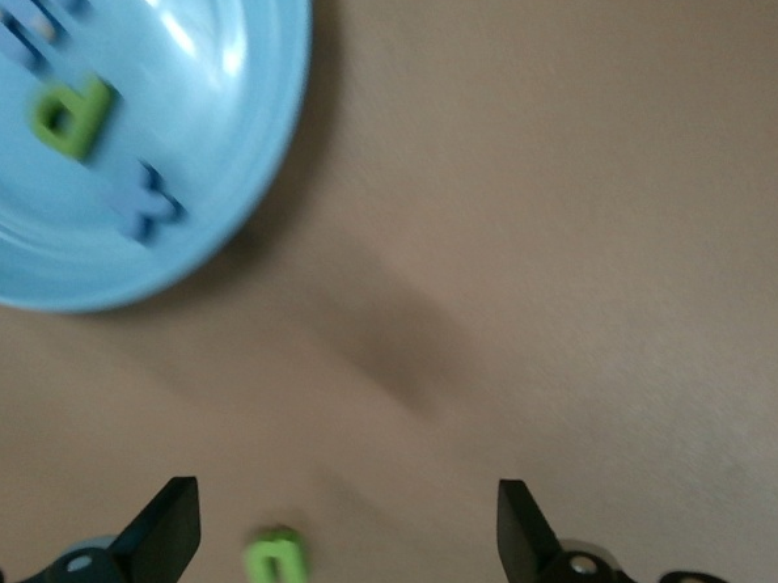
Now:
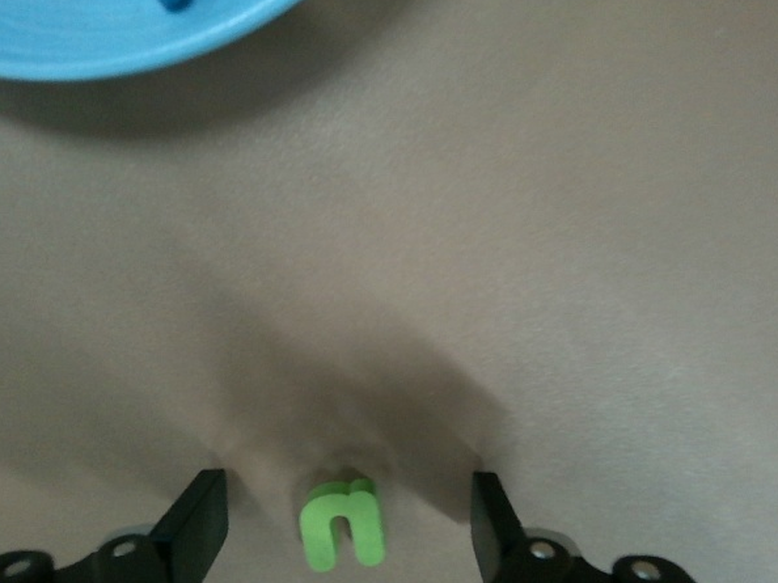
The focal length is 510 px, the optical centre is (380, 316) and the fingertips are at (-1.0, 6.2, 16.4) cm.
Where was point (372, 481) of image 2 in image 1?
[296, 532]
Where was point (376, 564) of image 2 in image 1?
out of view
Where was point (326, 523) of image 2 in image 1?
[259, 561]
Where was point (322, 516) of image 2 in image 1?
[257, 556]
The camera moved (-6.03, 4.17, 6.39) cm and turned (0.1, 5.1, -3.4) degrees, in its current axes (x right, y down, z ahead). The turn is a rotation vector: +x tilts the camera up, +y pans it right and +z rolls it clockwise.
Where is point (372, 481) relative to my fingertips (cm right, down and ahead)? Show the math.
Match in image 1: (296, 532)
Lens distortion: small
With the camera's turn undone = (296, 532) rotated by (-0.1, -5.1, 3.4) degrees = (235, 531)
Shift in x = 235 − 372 = -137 px
Pixels from centre = 235 − 380 = -145 px
Depth = (focal length × move right − pixels from centre × move ahead) ÷ shift = (510 × (-6.03) − (-145) × 6.39) ÷ (-137) = (-3075.3 − (-926.55)) ÷ (-137) = -2148.75 ÷ (-137) = 15.7 cm
Right of the camera = (x − centre x) × depth ÷ focal length = (372 − 380) × 15.7 ÷ 510 = -0.2 cm
Down from the camera = (y − centre y) × depth ÷ focal length = (481 − 316) × 15.7 ÷ 510 = 5.1 cm
From the fingertips = (right, down, depth) − fingertips = (-0.2, 5.1, 15.7) − (-1.0, 6.2, 16.4) = (0.8, -1.1, -0.7) cm
Between the fingers? maybe
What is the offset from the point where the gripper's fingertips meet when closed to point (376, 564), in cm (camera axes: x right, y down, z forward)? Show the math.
Match in image 1: out of view, so can't triangulate
Depth by eye ≈ 14.7 cm
Right of the camera = (x − centre x) × depth ÷ focal length = (376 − 380) × 14.7 ÷ 510 = -0.1 cm
Down from the camera = (y − centre y) × depth ÷ focal length = (564 − 316) × 14.7 ÷ 510 = 7.1 cm
From the fingertips = (right, down, depth) − fingertips = (-0.1, 7.1, 14.7) − (-1.0, 6.2, 16.4) = (0.9, 0.9, -1.7) cm
Between the fingers? yes
